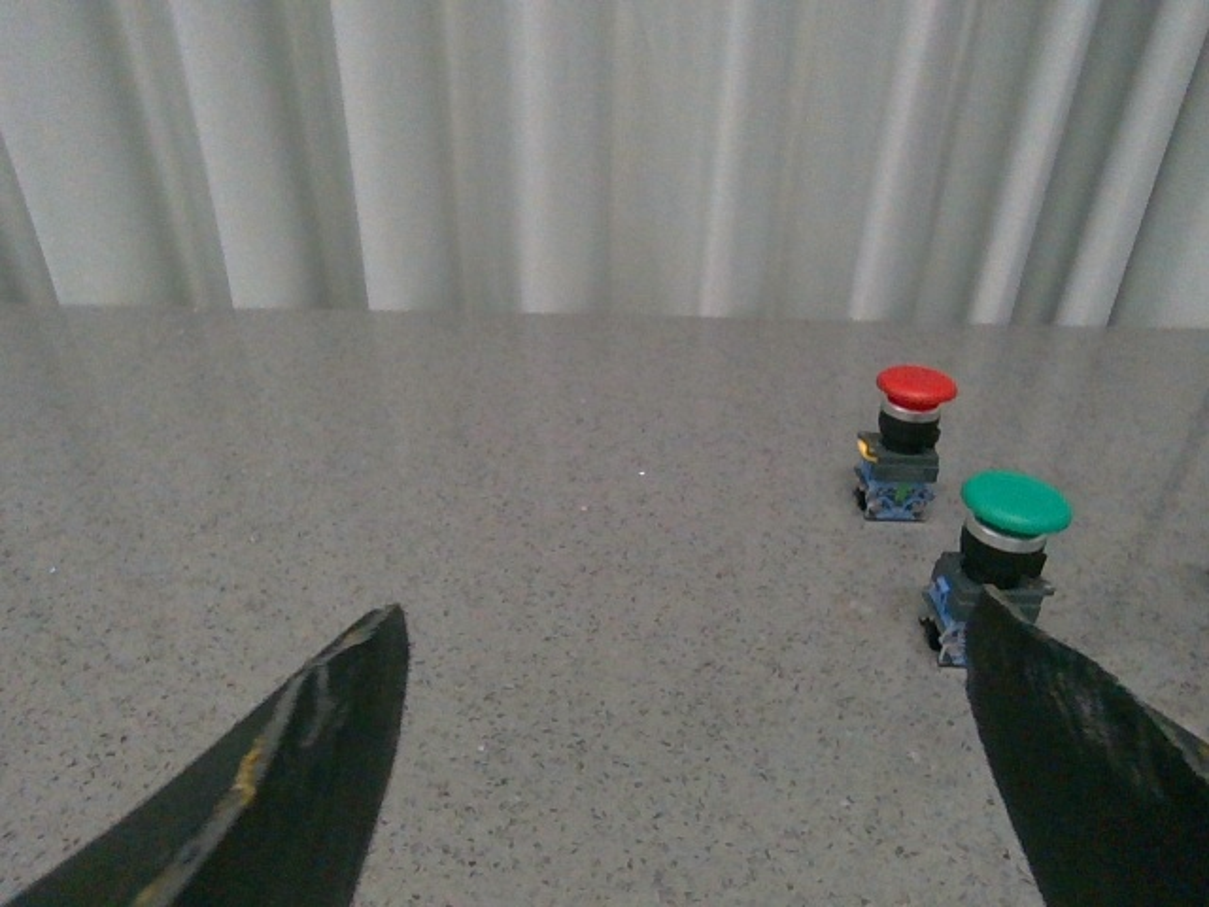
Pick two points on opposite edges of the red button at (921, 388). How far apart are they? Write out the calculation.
Real span ≈ 3.7 cm
Opposite edges: (879, 388), (956, 388)
Span in the image = 956 - 879 = 77 px
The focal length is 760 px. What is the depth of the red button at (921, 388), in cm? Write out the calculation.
Depth = focal length · real span / span in the image = 760 · 3.7 / 77 = 36.5 cm
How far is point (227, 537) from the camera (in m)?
0.382
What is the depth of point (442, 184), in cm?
67.1
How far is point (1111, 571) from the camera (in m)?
0.361
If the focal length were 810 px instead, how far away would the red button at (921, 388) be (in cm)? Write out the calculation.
Depth = focal length · real span / span in the image = 810 · 3.7 / 77 = 38.9 cm
